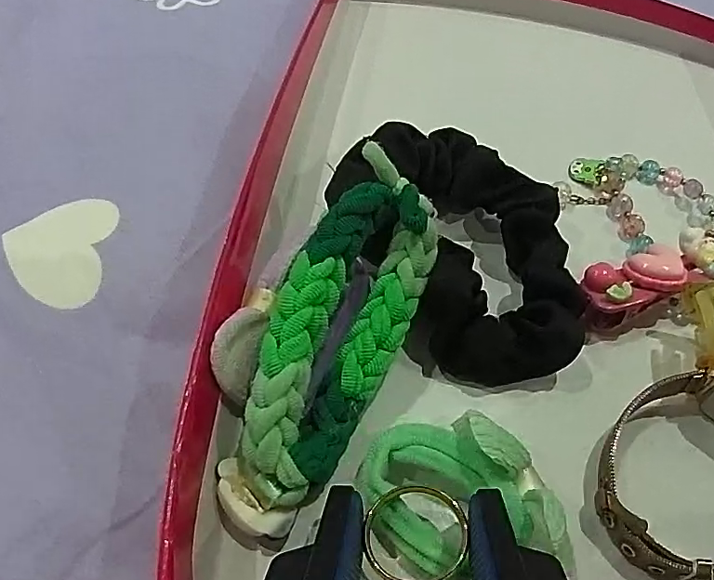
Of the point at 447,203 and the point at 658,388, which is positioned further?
the point at 447,203

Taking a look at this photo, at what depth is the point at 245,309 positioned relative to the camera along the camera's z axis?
130 millimetres

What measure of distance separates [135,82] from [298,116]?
6.6 centimetres

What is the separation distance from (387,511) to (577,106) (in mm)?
182

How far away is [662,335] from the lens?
0.508 feet

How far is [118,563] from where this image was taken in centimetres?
10.7

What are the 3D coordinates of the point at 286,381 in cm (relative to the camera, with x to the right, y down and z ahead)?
(-1.5, 1.9, 12.1)

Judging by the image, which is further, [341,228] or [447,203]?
[447,203]

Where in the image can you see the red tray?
[195,441]

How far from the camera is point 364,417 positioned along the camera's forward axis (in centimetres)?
13.8

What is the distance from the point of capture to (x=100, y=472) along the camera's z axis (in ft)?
0.39

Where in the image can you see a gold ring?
(417, 538)

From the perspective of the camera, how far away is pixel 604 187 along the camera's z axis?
0.622ft

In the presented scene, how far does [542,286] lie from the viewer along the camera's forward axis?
146mm

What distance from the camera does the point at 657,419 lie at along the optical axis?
0.456ft

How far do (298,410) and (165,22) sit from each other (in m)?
0.19

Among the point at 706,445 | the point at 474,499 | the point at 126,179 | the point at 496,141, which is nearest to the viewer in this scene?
the point at 474,499

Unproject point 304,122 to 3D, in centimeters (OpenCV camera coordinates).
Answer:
(-1.9, -5.8, 19.3)
